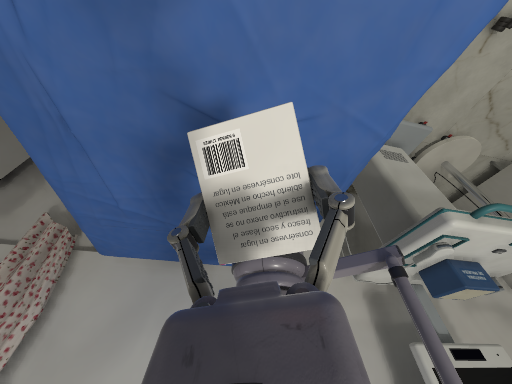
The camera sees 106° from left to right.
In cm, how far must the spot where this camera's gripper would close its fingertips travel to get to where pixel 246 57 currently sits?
24.9

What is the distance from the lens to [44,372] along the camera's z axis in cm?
59.0

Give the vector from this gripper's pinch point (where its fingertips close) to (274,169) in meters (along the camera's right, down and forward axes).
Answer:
(0.010, -0.016, -0.012)

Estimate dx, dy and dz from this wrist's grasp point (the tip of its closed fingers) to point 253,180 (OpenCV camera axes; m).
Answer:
(-0.003, -0.010, -0.010)

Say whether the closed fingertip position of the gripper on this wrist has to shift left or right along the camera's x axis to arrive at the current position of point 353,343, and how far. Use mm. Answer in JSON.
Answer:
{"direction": "right", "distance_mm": 21}

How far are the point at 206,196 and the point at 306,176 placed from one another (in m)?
0.064

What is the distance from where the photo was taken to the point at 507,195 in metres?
1.343

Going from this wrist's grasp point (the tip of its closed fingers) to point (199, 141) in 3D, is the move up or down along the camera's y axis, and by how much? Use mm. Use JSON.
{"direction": "up", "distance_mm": 35}

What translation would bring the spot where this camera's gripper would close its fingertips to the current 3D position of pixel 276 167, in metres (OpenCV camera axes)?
(0.011, -0.018, -0.012)

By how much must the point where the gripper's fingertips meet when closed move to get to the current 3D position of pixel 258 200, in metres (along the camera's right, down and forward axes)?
(0.000, 0.003, -0.009)

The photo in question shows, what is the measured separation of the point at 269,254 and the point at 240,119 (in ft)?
0.283

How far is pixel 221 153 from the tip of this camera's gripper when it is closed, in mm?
36

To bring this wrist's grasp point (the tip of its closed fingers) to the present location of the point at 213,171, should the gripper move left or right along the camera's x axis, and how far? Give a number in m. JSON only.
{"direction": "left", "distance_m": 0.028}

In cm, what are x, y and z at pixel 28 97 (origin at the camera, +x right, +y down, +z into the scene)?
(-37.2, -15.5, 31.5)

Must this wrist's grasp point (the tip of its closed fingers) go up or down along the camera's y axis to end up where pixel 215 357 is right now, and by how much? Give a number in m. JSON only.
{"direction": "down", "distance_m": 0.037}

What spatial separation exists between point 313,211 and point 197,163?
0.079 m

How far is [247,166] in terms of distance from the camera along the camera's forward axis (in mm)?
120

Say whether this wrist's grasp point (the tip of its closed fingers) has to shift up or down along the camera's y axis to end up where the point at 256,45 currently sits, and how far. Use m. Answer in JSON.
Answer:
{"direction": "up", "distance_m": 0.207}

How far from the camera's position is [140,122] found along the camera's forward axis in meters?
0.351

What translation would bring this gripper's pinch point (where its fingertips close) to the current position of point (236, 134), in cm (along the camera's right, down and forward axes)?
(-1.3, -3.8, -1.0)
